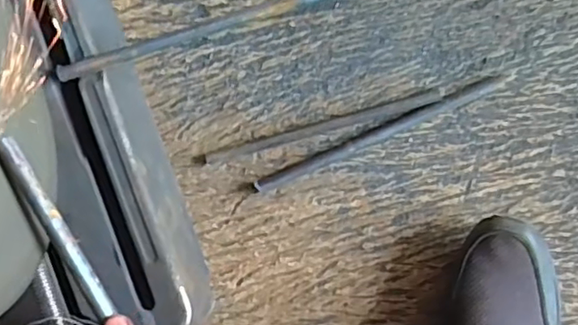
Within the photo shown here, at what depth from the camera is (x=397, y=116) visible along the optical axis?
542mm

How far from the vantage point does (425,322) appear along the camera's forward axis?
0.546 meters

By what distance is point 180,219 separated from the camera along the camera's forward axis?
0.539m

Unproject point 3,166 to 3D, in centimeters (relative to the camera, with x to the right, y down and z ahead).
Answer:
(-16.8, 0.3, 36.9)

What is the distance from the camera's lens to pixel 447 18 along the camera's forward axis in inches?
21.45

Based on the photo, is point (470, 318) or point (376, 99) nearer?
point (470, 318)

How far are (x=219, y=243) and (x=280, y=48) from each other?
19.1 cm

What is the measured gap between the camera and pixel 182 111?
56.6cm

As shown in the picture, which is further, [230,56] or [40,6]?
[230,56]

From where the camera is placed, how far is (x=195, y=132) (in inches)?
22.23

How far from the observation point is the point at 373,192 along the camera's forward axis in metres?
0.548

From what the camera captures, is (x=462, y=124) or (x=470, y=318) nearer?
(x=470, y=318)

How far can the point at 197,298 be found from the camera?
51.4 cm

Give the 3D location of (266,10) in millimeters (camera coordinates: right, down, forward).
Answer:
(-17, -125, 494)

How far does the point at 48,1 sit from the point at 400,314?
406mm

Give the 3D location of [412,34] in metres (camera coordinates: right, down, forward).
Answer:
(0.115, -0.119, 0.548)

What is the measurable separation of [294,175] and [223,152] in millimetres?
68

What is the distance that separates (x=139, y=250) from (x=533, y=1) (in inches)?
16.32

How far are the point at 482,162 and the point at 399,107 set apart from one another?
9.3 cm

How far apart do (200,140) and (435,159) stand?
22.0 cm

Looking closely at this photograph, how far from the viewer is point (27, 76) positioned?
0.436 meters
